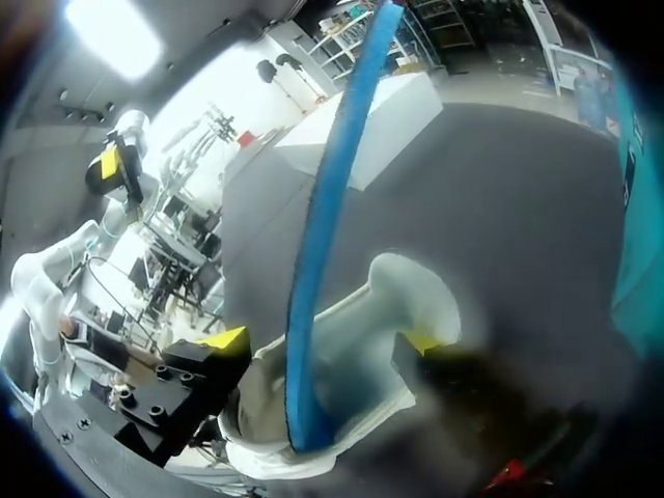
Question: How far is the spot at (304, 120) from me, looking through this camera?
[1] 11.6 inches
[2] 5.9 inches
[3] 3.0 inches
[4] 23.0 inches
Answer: 4

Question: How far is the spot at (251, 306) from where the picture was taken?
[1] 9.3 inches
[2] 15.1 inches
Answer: 2

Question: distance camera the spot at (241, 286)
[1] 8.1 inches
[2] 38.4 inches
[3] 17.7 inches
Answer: 3

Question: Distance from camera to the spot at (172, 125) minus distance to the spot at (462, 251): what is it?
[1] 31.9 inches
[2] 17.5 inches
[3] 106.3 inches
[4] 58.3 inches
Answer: 3

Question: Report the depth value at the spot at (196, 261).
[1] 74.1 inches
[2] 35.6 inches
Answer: 1

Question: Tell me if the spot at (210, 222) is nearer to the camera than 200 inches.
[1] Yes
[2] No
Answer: 1

